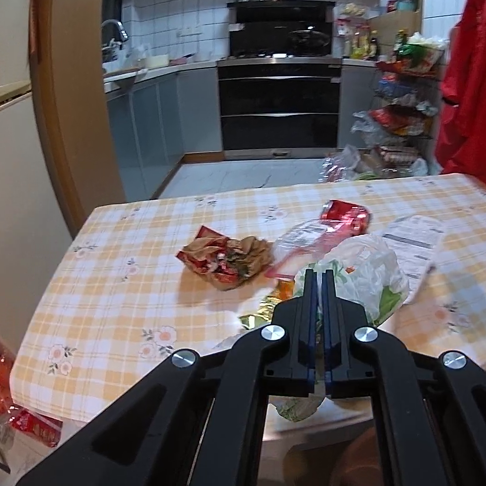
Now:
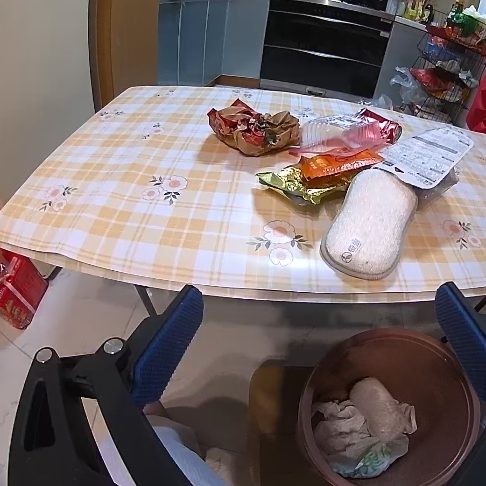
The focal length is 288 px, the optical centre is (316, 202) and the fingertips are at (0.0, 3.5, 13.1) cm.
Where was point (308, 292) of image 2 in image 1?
[313, 425]
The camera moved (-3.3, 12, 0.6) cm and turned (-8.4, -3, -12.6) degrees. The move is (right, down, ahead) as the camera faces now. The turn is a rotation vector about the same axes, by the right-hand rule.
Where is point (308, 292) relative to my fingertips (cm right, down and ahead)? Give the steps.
Same point in image 1: (313, 425)
Lens distortion: too large to triangulate
Depth by eye ≈ 29.1 cm
Right of the camera ≈ -0.9 cm
Down from the camera ≈ 9.4 cm
From the fingertips = (right, down, depth) - fingertips = (-0.9, 9.4, 29.1) - (0.0, 3.5, 13.1) = (-0.9, 5.9, 16.0) cm
Between the fingers? no
